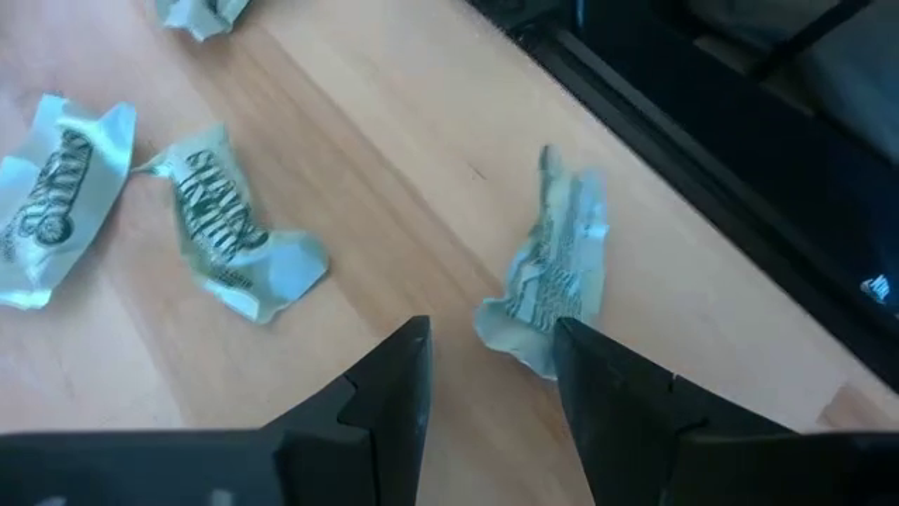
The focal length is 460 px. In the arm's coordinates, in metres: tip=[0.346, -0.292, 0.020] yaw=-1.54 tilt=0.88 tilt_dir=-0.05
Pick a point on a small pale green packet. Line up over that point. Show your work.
Small pale green packet: at (257, 266)
Spot straight below the gripper: (495, 336)
Offset right in the picture ≈ -0.057 m
Offset up in the picture ≈ 0.014 m
Picture right, in the arm's axes = (cos(yaw), sin(yaw)) = (cos(-1.54), sin(-1.54)) = (0.031, -1.000)
Picture up, in the arm's axes = (-sin(yaw), cos(yaw)) = (1.000, 0.031)
Move = offset right * picture right + offset up * picture up = -0.057 * (0.031, -1.000) + 0.014 * (1.000, 0.031) = (0.012, 0.057) m
Target = tip + move = (0.346, -0.292) + (0.012, 0.057) = (0.358, -0.235) m
Distance to move = sqrt(0.012^2 + 0.057^2) = 0.058 m
Lined up before the move (within 0.02 m)? 0.058 >= 0.02, so no
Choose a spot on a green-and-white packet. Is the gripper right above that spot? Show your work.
Green-and-white packet: at (556, 271)
Spot straight below the gripper: (495, 336)
Offset right in the picture ≈ 0.016 m
Offset up in the picture ≈ 0.017 m
Picture right, in the arm's axes = (cos(yaw), sin(yaw)) = (cos(-1.54), sin(-1.54)) = (0.031, -1.000)
Picture up, in the arm's axes = (-sin(yaw), cos(yaw)) = (1.000, 0.031)
Move = offset right * picture right + offset up * picture up = 0.016 * (0.031, -1.000) + 0.017 * (1.000, 0.031) = (0.017, -0.015) m
Target = tip + move = (0.346, -0.292) + (0.017, -0.015) = (0.363, -0.307) m
Distance to move = sqrt(0.017^2 + (-0.015)^2) = 0.023 m
Lined up (within 0.02 m)? 0.023 >= 0.02, so no
